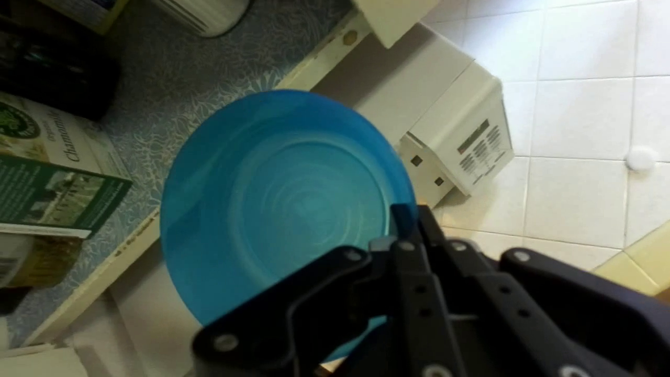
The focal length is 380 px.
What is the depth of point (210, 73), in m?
0.294
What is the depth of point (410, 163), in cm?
38.5
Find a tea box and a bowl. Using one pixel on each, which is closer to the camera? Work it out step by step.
Tea box: at (57, 178), depth ≈ 27.1 cm
Bowl: at (309, 188), depth ≈ 18.0 cm
Compare the depths: 18.0 < 27.1
Closer: bowl
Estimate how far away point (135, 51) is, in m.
0.344
